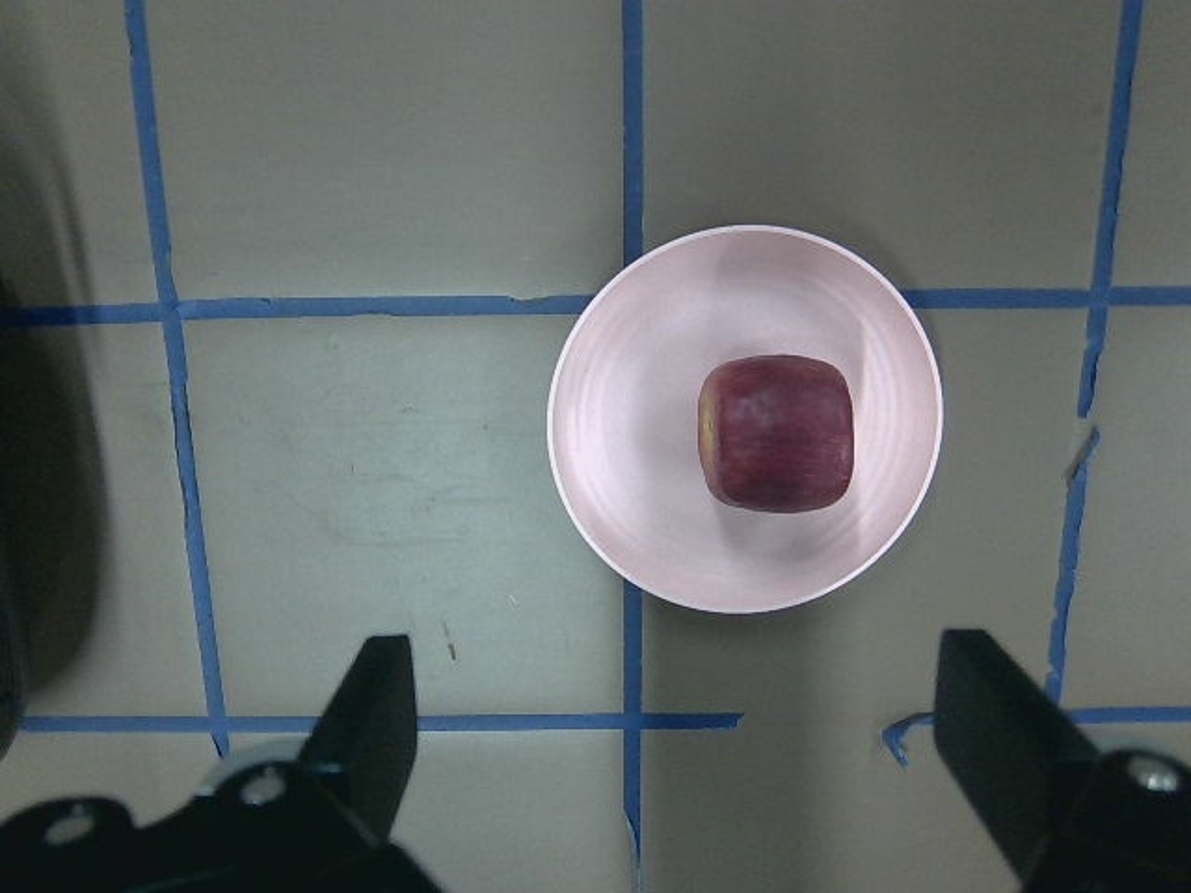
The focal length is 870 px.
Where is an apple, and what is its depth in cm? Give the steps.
Position in the image: (775, 413)
Opposite edges: (776, 356), (776, 512)
Size in pixels = 512 - 356 = 156 px
True size: about 7.1 cm
Distance from the camera = focal length * true size / size in pixels = 870 * 7.1 / 156 = 39.6 cm
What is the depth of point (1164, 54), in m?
0.420
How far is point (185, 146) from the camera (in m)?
0.430
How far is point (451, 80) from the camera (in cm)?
42.4
